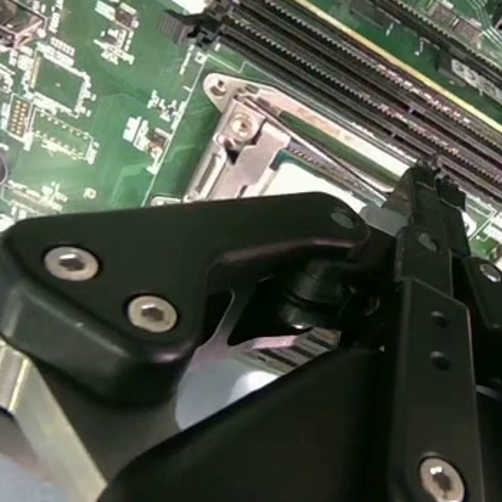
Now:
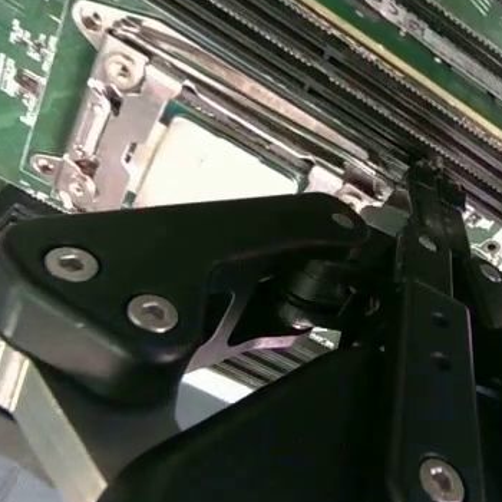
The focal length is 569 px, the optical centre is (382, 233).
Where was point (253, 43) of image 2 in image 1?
[350, 102]
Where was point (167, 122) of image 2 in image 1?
[275, 168]
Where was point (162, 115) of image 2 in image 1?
[272, 162]
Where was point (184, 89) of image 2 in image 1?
[291, 140]
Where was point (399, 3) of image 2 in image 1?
[472, 69]
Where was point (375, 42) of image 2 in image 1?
[465, 103]
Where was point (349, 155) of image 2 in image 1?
hidden
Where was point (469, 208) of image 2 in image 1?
out of view
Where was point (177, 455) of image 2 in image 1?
on the gripper
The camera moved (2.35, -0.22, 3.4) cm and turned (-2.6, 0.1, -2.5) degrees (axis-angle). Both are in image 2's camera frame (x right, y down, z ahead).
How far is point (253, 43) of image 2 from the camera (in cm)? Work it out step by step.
Match in image 1: (350, 102)
Lens distortion: small
With the camera's turn undone = (350, 102) rotated by (2.6, -0.1, 2.5) degrees = (355, 73)
Parallax in x = 355 - 253 = 102 px
Pixels from centre = 355 - 382 = -27 px
Depth = (focal length * move right - pixels from centre * move ahead) / parallax = (569 * 2.35 - (-27) * 3.4) / 102 = (1337.15 - (-91.8)) / 102 = 1428.95 / 102 = 14.0 cm
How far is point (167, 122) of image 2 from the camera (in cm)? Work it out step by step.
Match in image 1: (275, 168)
Lens distortion: small
With the camera's turn undone = (275, 168) rotated by (2.6, -0.1, 2.5) degrees = (277, 137)
Parallax in x = 277 - 167 = 110 px
Pixels from centre = 277 - 382 = -105 px
Depth = (focal length * move right - pixels from centre * move ahead) / parallax = (569 * 2.35 - (-105) * 3.4) / 110 = (1337.15 - (-357)) / 110 = 1694.15 / 110 = 15.4 cm
